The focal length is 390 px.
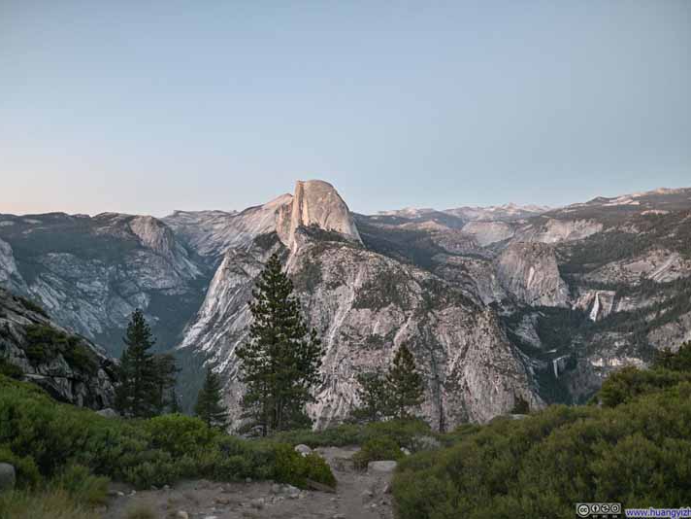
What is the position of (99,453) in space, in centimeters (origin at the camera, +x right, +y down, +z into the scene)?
(-598, 472, 937)

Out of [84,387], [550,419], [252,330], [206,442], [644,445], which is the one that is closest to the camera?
[644,445]

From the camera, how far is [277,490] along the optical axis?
10644 mm

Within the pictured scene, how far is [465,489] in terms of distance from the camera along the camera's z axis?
26.9ft

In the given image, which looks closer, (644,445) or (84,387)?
(644,445)

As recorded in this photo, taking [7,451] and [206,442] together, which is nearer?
[7,451]

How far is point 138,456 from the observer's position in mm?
9865

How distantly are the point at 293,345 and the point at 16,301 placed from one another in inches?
1005

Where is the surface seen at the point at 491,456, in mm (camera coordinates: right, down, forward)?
(3250, 4406, 8810)

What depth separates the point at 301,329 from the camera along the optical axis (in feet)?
126

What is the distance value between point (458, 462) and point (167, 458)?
7550mm

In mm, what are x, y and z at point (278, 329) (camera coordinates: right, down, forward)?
(-6403, 6717, 36828)

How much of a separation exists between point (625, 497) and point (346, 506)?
709cm

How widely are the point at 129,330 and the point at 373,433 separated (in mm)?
38618

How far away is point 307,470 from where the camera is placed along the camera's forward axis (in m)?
12.1

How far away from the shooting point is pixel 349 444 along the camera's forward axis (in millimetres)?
22439

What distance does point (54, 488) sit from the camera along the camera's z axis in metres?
6.90

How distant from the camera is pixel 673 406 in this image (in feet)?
24.8

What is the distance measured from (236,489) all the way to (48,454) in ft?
14.7

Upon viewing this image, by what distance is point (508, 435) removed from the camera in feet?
31.1

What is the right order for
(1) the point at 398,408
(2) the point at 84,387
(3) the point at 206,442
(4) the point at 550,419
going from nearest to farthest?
(4) the point at 550,419 → (3) the point at 206,442 → (2) the point at 84,387 → (1) the point at 398,408

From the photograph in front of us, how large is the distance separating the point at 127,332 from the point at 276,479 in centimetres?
4417

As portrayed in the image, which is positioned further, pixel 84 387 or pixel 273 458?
pixel 84 387
